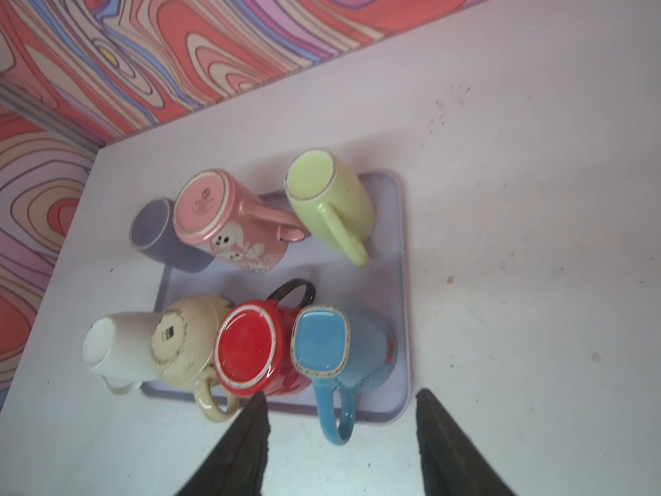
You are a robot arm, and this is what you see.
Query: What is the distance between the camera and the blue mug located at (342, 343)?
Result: 20.6cm.
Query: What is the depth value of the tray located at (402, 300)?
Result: 29.9cm.
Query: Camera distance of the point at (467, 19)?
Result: 39.5cm.
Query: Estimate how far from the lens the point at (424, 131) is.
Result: 36.1cm.
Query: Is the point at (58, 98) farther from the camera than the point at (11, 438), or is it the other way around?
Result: The point at (58, 98).
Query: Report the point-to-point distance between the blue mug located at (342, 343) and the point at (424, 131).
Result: 28.5cm.
